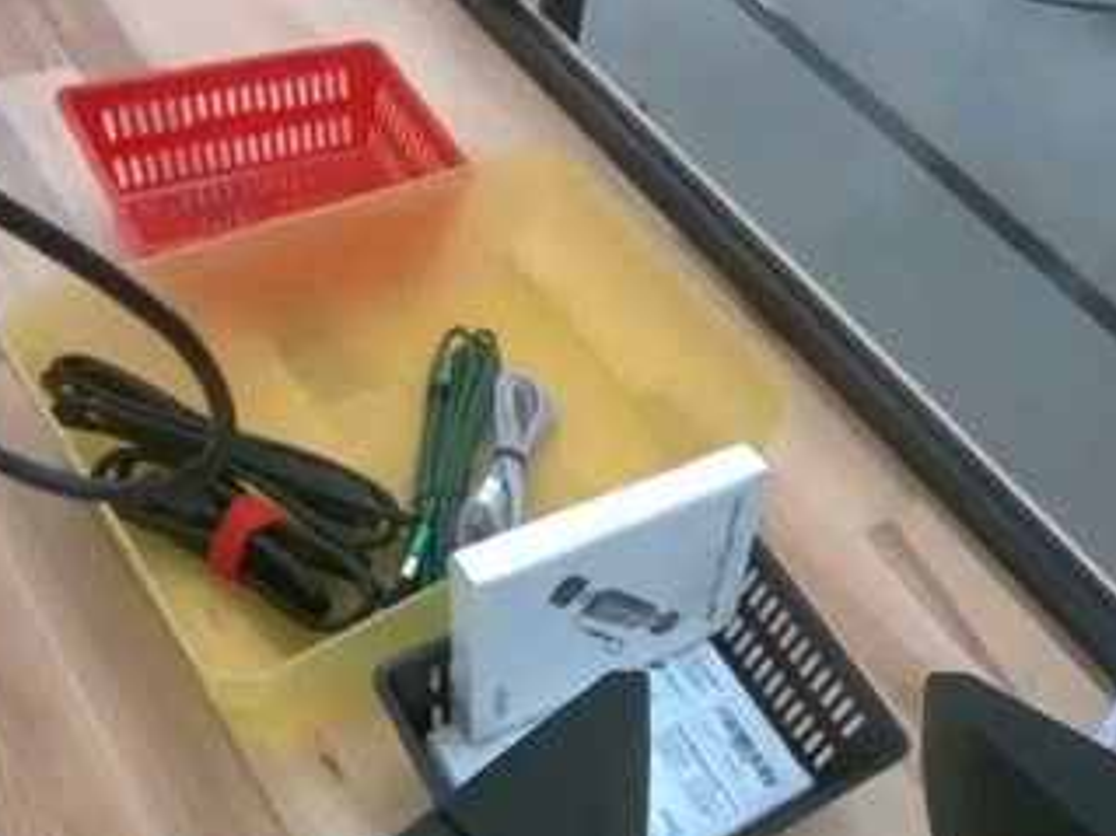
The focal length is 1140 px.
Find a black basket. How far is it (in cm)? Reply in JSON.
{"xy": [799, 673], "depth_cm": 43.6}
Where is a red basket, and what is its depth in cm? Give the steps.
Pixel: (239, 141)
Endpoints: (97, 173), (411, 88)
Apparent span = sqrt((411 - 97)^2 + (173 - 88)^2) = 325 px
Physical span: about 15.2 cm
Distance = focal length * physical span / apparent span = 1140 * 15.2 / 325 = 53.3 cm
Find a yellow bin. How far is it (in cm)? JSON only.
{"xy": [495, 246], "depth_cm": 55.9}
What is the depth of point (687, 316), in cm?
51.2
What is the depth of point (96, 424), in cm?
43.6
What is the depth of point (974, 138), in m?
2.378
